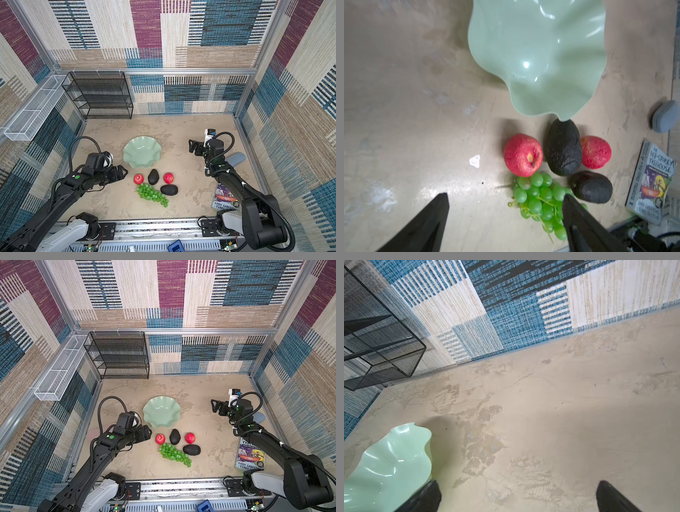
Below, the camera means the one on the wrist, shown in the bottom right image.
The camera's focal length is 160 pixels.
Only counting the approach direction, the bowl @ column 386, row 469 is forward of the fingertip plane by 20.1 cm.
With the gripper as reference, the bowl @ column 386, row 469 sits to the left.
